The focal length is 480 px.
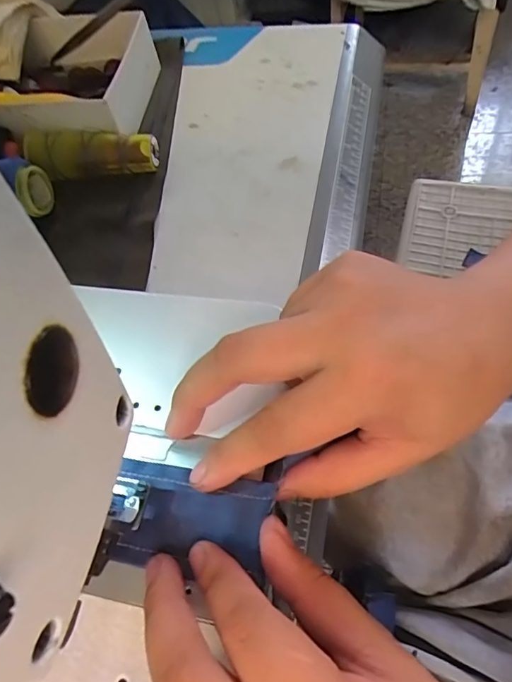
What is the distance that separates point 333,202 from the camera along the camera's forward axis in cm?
40.3

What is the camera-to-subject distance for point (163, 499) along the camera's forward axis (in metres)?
0.187

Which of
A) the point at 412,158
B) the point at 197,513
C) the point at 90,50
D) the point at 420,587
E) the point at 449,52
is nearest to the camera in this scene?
the point at 197,513

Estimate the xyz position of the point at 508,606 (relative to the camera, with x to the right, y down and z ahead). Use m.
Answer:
(0.198, 0.209, 0.382)

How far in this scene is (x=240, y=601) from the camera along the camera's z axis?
0.472ft

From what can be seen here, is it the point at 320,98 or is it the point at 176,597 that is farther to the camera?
the point at 320,98

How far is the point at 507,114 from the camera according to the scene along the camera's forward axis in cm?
144.0

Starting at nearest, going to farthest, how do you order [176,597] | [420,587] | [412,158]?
[176,597], [420,587], [412,158]

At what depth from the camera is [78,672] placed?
0.166 metres

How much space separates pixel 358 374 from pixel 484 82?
5.469 ft

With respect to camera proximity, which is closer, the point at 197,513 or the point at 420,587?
the point at 197,513

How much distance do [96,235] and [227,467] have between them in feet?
0.931

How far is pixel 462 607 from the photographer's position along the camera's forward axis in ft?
1.305

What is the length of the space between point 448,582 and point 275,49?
0.524m

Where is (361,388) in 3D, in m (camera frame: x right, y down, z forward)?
(0.033, 0.015, 0.153)

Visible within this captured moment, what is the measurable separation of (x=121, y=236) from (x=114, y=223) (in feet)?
0.056

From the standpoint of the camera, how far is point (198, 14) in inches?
43.52

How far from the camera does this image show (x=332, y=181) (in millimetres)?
408

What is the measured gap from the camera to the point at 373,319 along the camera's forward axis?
0.536ft

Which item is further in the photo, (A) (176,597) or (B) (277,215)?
(B) (277,215)

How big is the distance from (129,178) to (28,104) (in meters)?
0.101

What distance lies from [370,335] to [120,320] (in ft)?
0.407

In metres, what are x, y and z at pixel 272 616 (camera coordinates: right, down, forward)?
(0.005, 0.079, 0.140)
